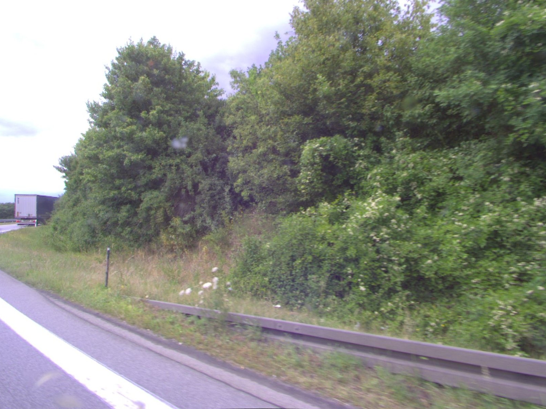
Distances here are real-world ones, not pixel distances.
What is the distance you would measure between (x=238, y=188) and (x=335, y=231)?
200 inches

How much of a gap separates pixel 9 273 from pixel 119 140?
285 inches

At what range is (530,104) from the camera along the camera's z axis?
457cm

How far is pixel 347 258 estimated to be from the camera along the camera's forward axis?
21.2 feet

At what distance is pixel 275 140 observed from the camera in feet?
34.2

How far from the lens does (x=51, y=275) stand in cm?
714

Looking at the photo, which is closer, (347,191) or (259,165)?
(347,191)

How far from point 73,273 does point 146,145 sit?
640 cm

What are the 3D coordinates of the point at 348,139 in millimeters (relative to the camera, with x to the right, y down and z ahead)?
(2018, -1674, 9068)

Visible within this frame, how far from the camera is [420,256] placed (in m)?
6.00

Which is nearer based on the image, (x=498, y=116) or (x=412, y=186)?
(x=498, y=116)

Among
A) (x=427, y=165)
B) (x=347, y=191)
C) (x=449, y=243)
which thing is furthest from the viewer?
(x=347, y=191)

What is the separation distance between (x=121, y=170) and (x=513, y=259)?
1359 centimetres

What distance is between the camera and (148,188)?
13304mm

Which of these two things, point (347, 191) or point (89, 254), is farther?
point (89, 254)

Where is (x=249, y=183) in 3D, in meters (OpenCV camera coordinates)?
(-0.79, -0.65, 10.97)

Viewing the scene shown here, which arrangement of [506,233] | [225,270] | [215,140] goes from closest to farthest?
[506,233]
[225,270]
[215,140]

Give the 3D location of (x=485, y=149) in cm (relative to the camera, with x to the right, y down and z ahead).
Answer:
(374, -93, 606)

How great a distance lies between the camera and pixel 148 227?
42.2ft

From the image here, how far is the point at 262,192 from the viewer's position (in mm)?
11793

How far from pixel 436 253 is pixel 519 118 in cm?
245

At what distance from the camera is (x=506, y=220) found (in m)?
5.26

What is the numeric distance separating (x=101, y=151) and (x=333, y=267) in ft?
36.2
